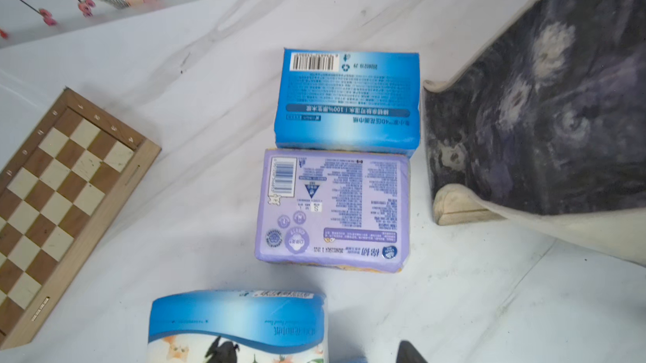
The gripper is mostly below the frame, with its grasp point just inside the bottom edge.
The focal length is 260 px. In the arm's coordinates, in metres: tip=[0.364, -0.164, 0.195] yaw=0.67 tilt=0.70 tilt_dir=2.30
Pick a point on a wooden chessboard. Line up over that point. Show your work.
Wooden chessboard: pixel (23, 241)
Where the gripper would land: (324, 317)
Offset right in the image: about -0.309 m
Offset up in the image: about 0.057 m
Image right, in the arm's axes = (cos(yaw), sin(yaw)) = (cos(0.67), sin(0.67)) = (0.784, 0.621)
Image up, in the arm's axes = (-sin(yaw), cos(yaw)) = (-0.621, 0.784)
Move = offset right * image right + offset up * image up = -0.309 * (0.784, 0.621) + 0.057 * (-0.621, 0.784) = (-0.278, -0.147) m
Target = tip + move = (0.364, -0.164) + (-0.278, -0.147) = (0.086, -0.311) m
Distance to move = sqrt((-0.278)^2 + (-0.147)^2) = 0.314 m
Lined up before moving (within 0.02 m)? 0.314 >= 0.02, so no
